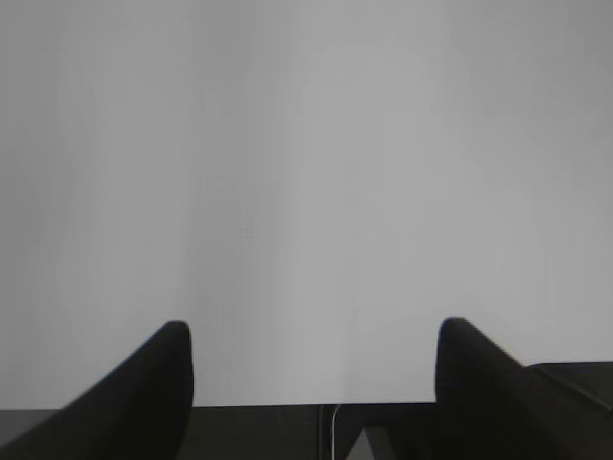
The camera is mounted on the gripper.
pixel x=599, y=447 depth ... 3 inches
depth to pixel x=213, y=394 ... 14 inches
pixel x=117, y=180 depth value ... 14 inches
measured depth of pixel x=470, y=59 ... 14 inches
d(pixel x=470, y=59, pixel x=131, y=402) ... 13 inches
